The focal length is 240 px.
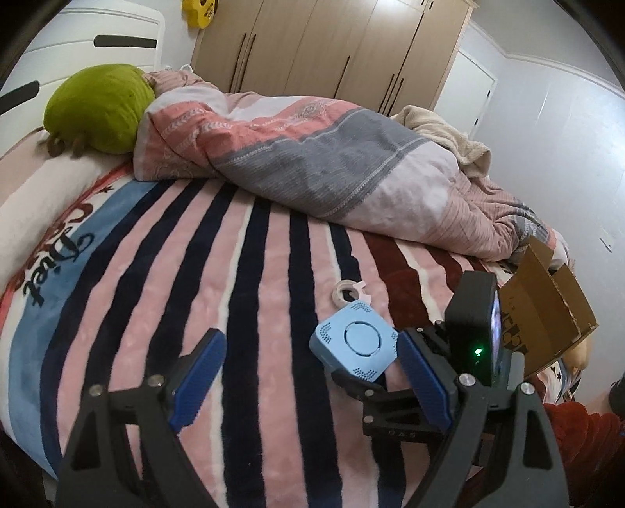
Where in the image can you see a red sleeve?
(578, 449)

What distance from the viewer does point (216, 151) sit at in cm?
35.1

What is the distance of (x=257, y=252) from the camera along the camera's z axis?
31.9 cm

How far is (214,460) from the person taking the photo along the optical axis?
0.131 meters

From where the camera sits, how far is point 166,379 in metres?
0.070

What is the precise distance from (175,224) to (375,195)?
336mm

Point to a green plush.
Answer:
[97, 109]

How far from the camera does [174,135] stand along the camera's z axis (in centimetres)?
32.0

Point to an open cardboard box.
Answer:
[547, 308]

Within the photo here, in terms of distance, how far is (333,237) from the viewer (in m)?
0.397

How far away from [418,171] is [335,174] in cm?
18.6

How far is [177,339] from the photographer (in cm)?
19.6

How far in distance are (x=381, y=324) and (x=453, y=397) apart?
18.2 centimetres

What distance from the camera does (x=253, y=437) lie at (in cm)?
15.7

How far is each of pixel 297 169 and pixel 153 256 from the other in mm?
266

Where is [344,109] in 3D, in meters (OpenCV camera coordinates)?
(0.090, -0.418, 0.544)

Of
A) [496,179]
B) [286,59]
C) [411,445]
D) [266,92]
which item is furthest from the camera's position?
[496,179]

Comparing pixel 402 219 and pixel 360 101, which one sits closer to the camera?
pixel 402 219

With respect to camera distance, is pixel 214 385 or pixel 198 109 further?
pixel 198 109

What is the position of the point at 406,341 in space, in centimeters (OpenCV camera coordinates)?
(4.5, 3.7, 10.4)
